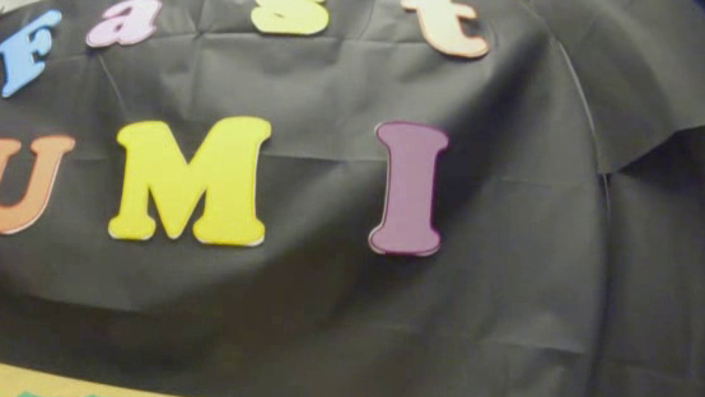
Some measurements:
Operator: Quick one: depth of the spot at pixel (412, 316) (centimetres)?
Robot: 78.0
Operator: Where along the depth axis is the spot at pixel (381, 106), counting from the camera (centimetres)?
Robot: 89.5
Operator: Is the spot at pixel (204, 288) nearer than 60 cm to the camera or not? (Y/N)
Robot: N
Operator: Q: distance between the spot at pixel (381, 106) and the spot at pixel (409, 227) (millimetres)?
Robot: 309
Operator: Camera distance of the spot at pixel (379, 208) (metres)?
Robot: 0.809
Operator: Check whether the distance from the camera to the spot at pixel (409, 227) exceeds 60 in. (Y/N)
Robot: N
